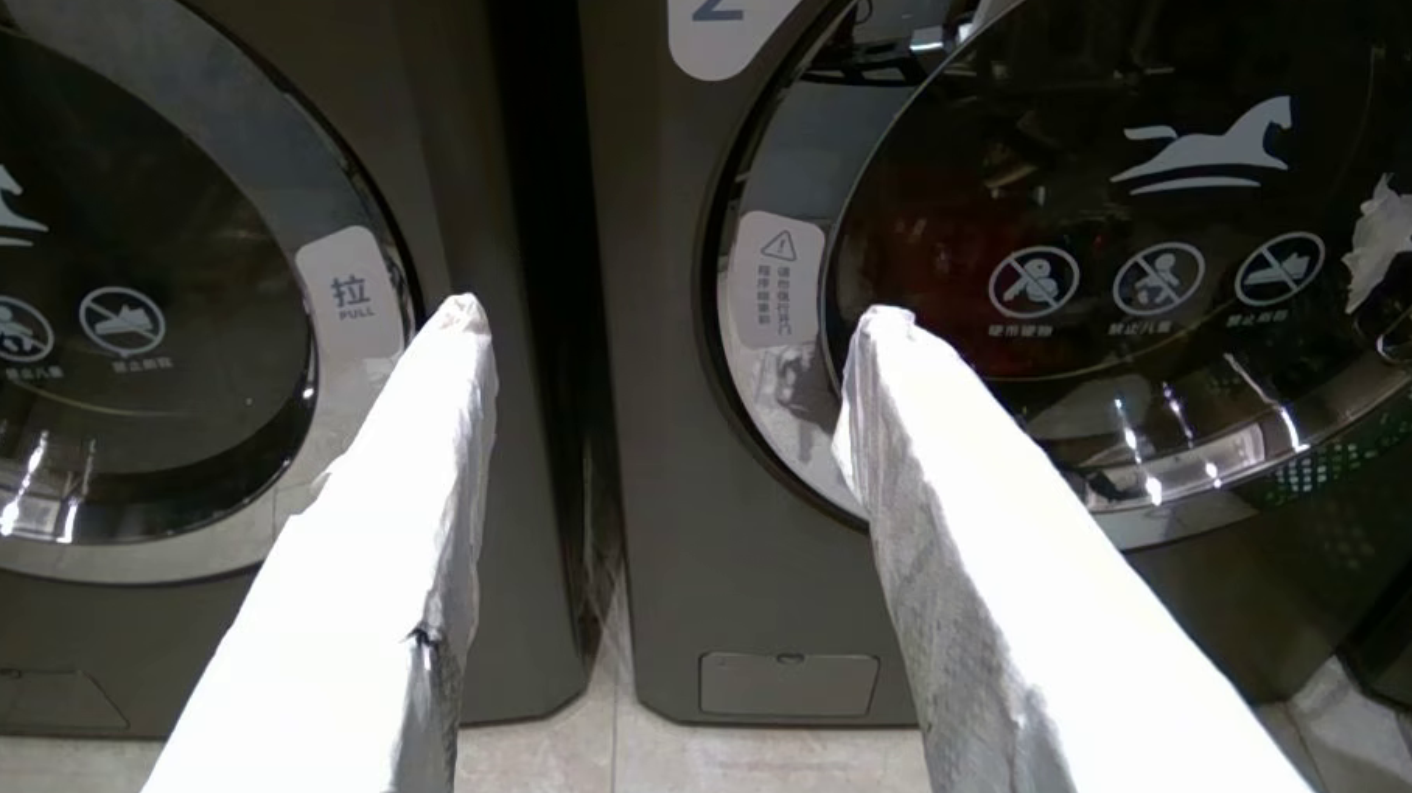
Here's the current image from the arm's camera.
<question>Quick check: the label at (x=782, y=243) wider than 4 inches?
A. Yes B. No</question>
<answer>B.</answer>
<question>i need the depth for the label at (x=782, y=243)
A. 48.4 inches B. 24.7 inches</question>
<answer>B.</answer>
